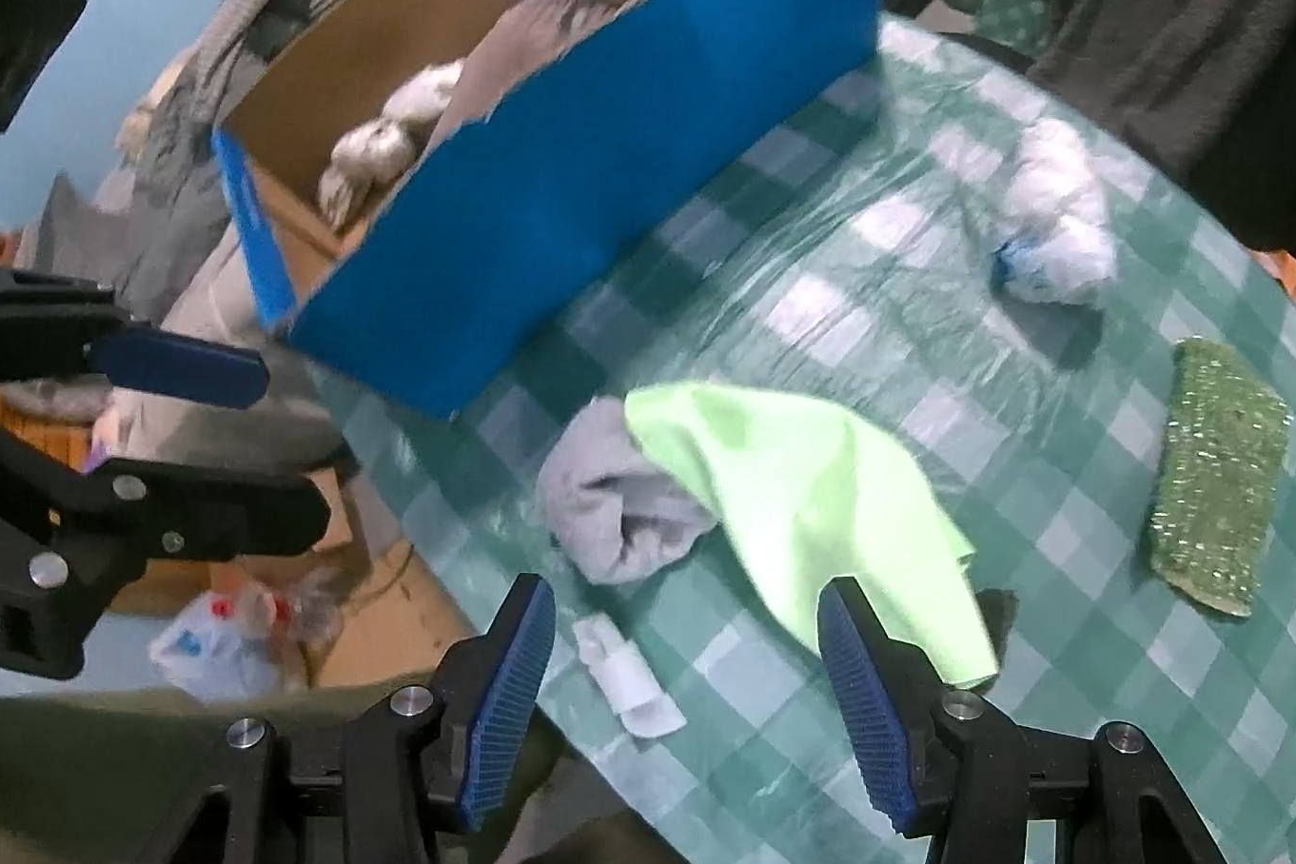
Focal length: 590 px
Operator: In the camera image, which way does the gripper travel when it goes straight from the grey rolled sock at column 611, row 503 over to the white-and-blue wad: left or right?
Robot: right
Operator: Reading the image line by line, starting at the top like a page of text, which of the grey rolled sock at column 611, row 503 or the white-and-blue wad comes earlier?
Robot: the white-and-blue wad
